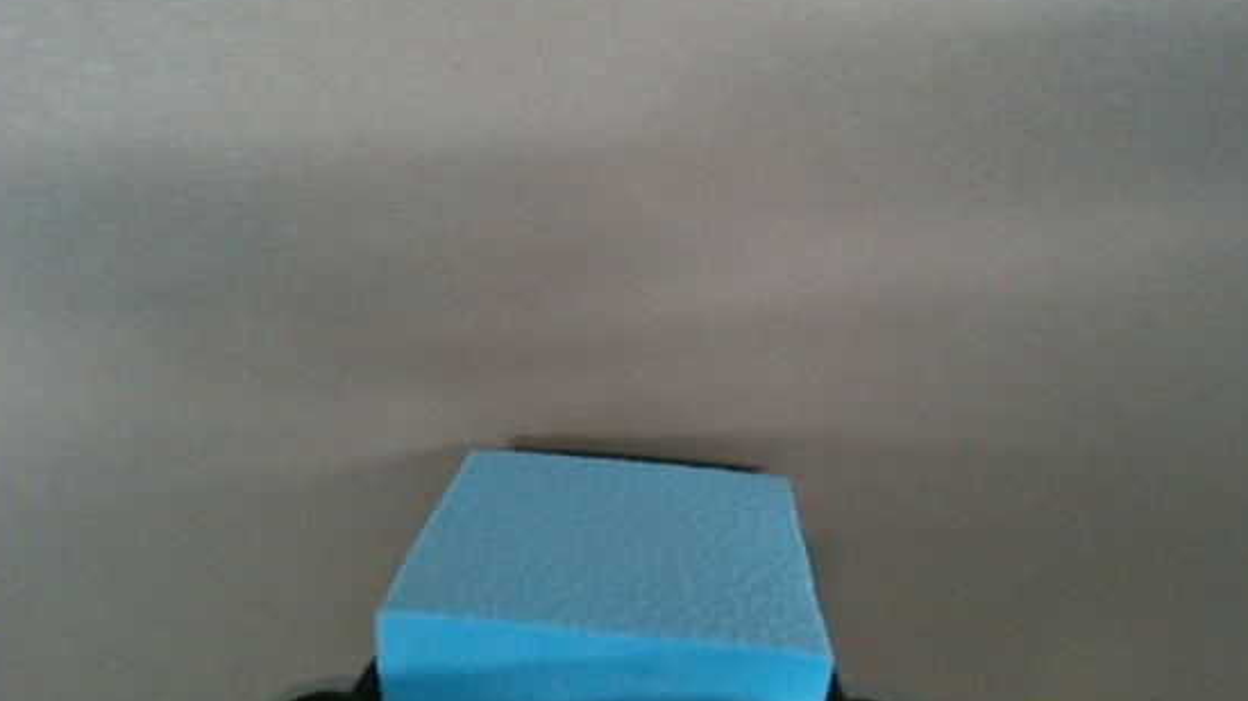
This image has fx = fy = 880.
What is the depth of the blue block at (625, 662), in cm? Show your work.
True size: about 5.8 cm
Edge pixels: (380, 662), (831, 662)
Size in pixels = 831 - 380 = 451 px
Depth = focal length * true size / size in pixels = 880 * 5.8 / 451 = 11.3 cm
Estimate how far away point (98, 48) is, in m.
0.14
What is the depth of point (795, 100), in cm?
14.1
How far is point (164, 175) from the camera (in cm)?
14.6
